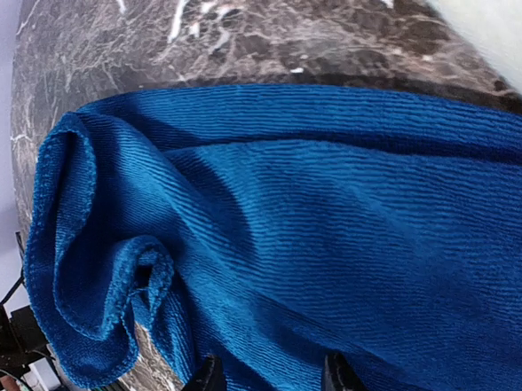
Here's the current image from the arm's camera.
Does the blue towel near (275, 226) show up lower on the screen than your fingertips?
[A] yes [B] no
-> B
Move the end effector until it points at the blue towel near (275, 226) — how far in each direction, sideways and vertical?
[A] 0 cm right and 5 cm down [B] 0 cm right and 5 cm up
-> B
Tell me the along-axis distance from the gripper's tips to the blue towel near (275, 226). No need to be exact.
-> 1 cm
